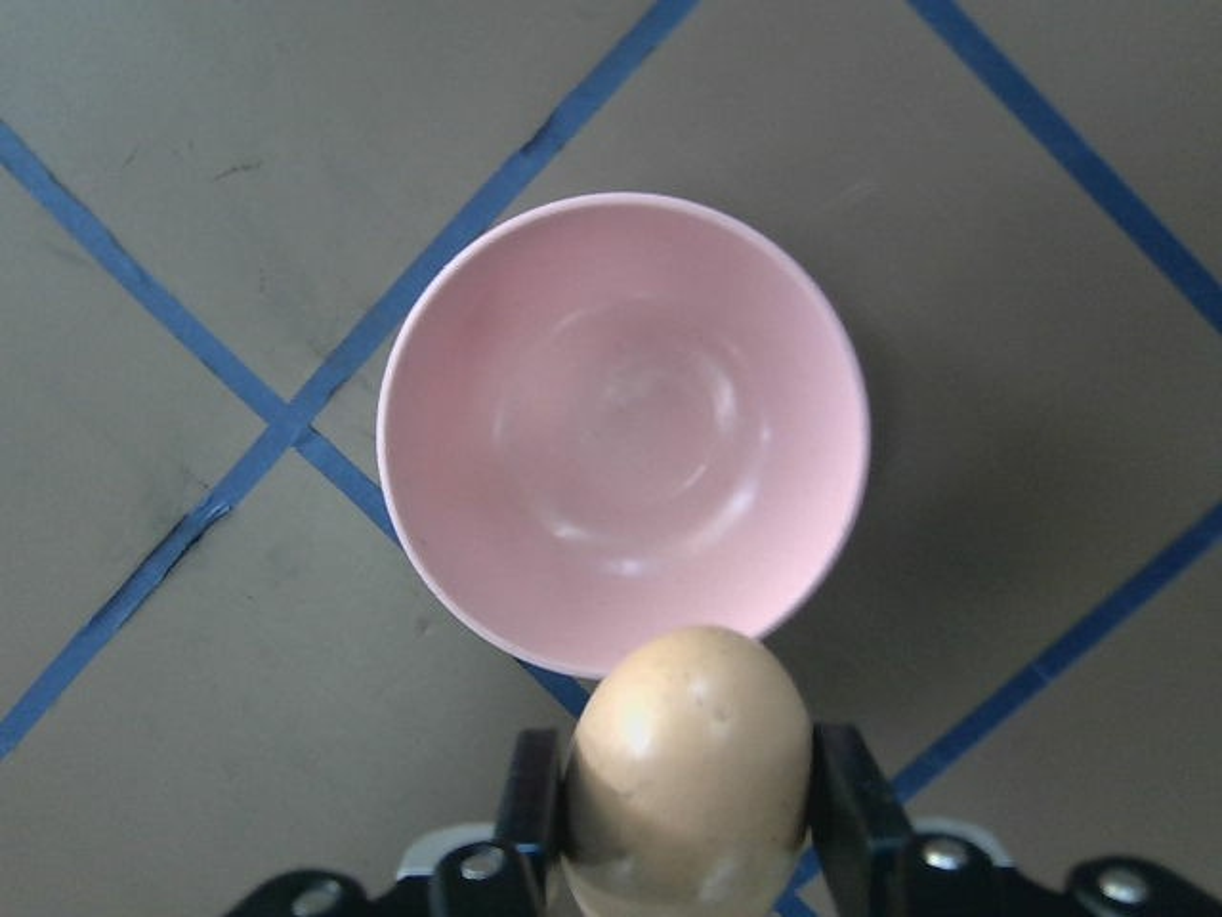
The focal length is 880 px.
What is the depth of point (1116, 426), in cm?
28.3
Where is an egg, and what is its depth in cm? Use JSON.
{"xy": [690, 755], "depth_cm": 13.3}
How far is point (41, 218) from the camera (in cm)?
30.5
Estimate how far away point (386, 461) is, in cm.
24.9
